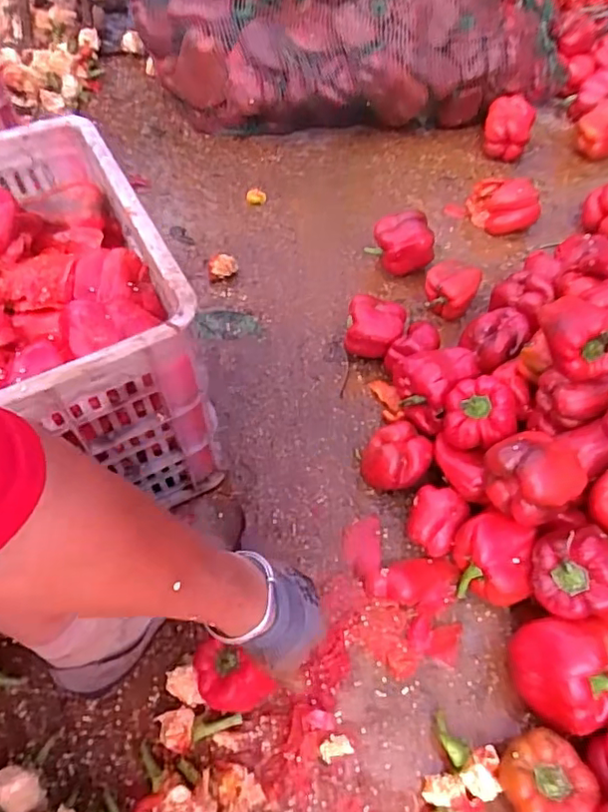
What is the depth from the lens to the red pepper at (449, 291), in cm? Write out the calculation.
Opposite edges: (450, 261), (450, 321)
True size across the line of sight ≈ 8.8 cm
Size in pixels = 321 − 261 = 60 px
Focal length ≈ 600 px
Depth = focal length × true size ÷ size in pixels = 600 × 8.8 ÷ 60 = 88.0 cm
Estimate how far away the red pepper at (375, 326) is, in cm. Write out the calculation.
Opposite edges: (369, 294), (369, 359)
True size across the line of sight ≈ 9.0 cm
Size in pixels = 359 − 294 = 65 px
Depth = focal length × true size ÷ size in pixels = 600 × 9.0 ÷ 65 = 83.1 cm
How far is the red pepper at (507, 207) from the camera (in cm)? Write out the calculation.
Opposite edges: (465, 207), (541, 207)
True size across the line of sight ≈ 12.6 cm
Size in pixels = 541 − 465 = 76 px
Depth = focal length × true size ÷ size in pixels = 600 × 12.6 ÷ 76 = 99.5 cm
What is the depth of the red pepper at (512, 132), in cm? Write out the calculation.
Opposite edges: (509, 94), (509, 162)
True size across the line of sight ≈ 12.5 cm
Size in pixels = 162 − 94 = 68 px
Depth = focal length × true size ÷ size in pixels = 600 × 12.5 ÷ 68 = 110.3 cm
